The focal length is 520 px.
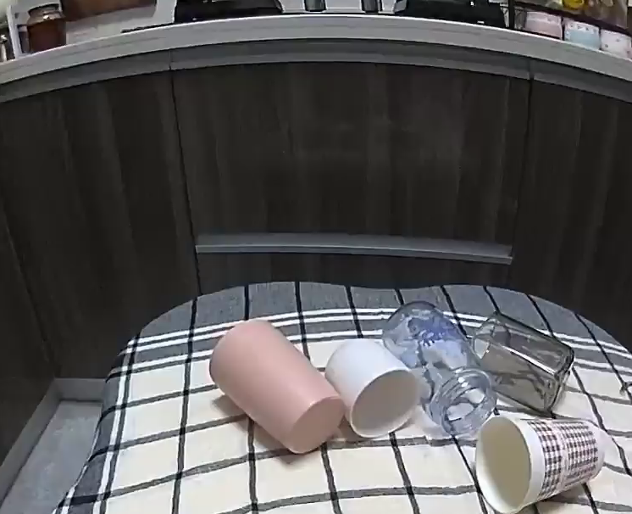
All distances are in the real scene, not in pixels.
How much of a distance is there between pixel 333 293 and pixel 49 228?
620 millimetres

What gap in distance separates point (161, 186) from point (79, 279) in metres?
0.275

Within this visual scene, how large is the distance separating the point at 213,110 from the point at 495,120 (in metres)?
0.467

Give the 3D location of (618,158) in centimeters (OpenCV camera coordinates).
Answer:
(56.1, -21.7, 84.1)

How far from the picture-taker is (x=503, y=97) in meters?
0.819

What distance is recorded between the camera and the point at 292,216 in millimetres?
926

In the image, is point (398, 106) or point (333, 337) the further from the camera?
point (398, 106)

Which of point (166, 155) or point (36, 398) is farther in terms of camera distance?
point (36, 398)

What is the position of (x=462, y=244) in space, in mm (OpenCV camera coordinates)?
(268, -32, 936)

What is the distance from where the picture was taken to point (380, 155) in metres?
0.875

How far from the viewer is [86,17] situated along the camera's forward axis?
49.05 inches

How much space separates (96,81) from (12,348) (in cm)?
55.6

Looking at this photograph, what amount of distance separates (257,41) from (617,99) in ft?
2.040

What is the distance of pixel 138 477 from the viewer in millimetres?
366

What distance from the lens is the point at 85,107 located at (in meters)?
0.836

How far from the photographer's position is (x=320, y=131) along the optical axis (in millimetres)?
860

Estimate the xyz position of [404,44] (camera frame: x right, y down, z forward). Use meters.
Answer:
(0.152, -0.349, 0.792)

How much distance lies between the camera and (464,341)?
0.444m

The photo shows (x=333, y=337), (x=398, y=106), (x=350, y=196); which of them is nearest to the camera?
(x=333, y=337)

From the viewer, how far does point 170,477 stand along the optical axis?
367 millimetres

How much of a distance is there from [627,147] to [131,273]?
981 mm

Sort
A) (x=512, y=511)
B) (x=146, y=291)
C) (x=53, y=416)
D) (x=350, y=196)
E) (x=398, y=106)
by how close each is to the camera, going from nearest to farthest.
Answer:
(x=512, y=511) → (x=398, y=106) → (x=350, y=196) → (x=146, y=291) → (x=53, y=416)

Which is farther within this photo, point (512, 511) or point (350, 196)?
point (350, 196)
